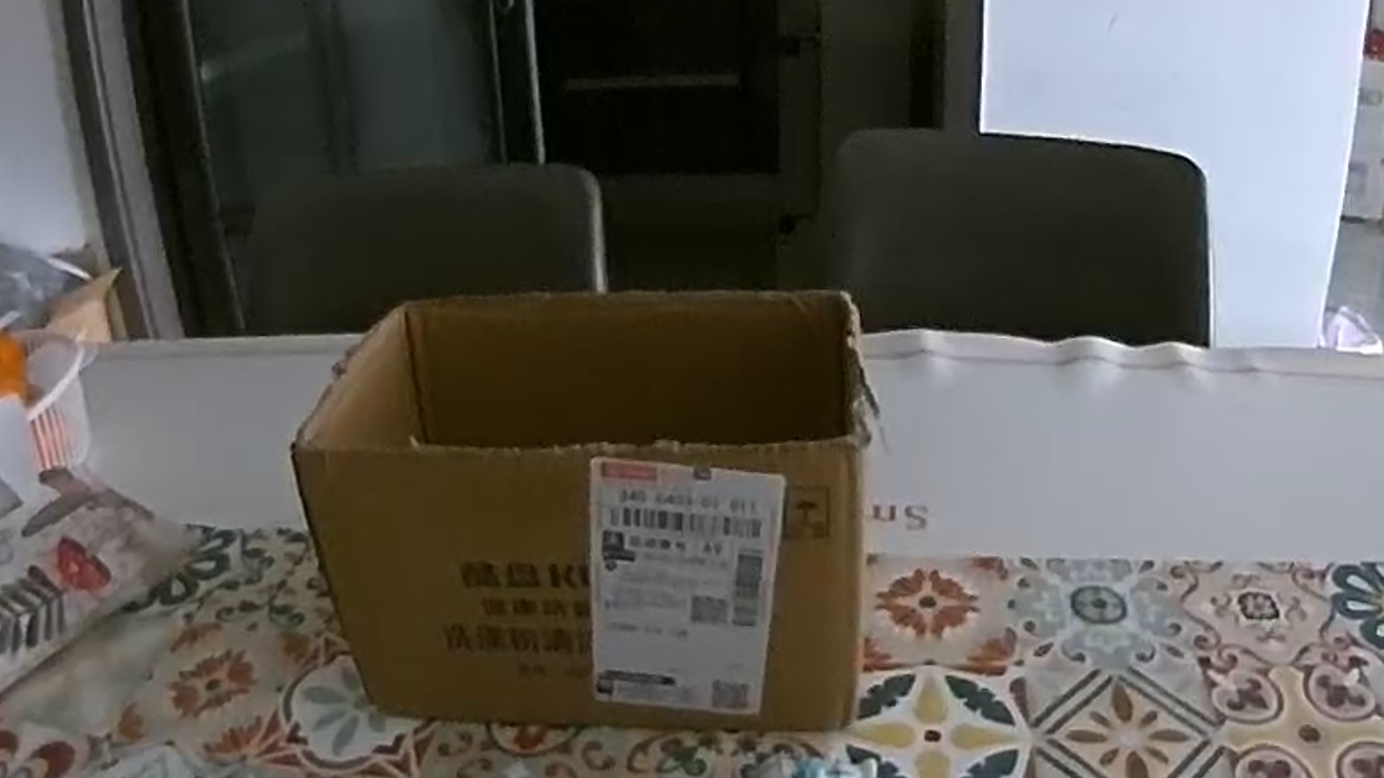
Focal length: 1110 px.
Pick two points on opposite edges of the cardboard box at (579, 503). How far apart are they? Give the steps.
Actual span ≈ 21.0 cm
Opposite edges: (579, 295), (579, 721)
Span in pixels = 721 - 295 = 426 px
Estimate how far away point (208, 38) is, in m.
1.654
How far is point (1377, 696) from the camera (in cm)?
50.7
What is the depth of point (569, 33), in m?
1.965
